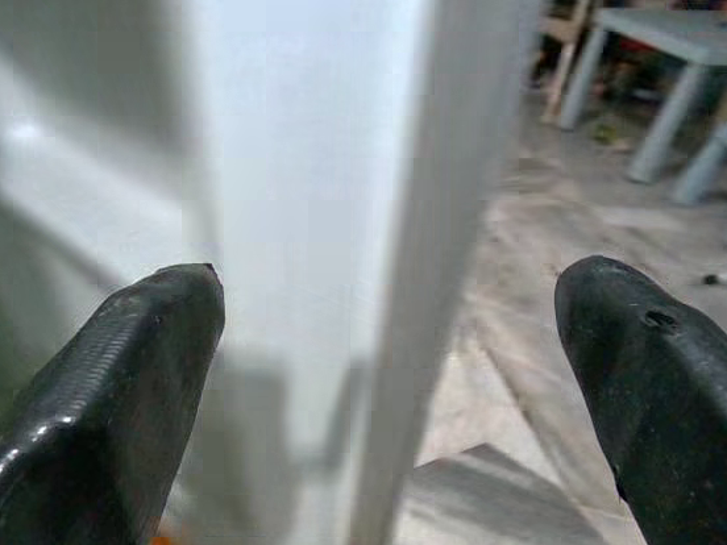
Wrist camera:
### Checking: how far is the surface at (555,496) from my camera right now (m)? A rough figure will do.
0.91 metres

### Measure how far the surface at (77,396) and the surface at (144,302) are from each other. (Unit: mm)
20 millimetres

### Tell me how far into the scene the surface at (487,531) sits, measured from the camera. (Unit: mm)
868 millimetres

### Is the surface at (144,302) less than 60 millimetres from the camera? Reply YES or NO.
NO

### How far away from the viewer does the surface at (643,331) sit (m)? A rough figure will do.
0.07 metres

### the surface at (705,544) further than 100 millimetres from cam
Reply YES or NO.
NO

